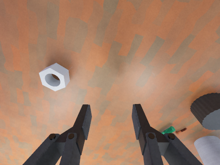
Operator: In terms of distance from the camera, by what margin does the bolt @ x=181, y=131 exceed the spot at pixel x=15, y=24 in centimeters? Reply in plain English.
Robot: The depth gap between the spot at pixel x=15, y=24 and the farther bolt @ x=181, y=131 is 8.6 cm.
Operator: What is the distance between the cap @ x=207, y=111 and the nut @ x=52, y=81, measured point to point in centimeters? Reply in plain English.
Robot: The segment joining the cap @ x=207, y=111 and the nut @ x=52, y=81 has a length of 22.6 cm.
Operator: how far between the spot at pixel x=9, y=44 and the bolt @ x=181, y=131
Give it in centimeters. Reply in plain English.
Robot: distance from the spot at pixel x=9, y=44 to the bolt @ x=181, y=131 is roughly 31.5 cm
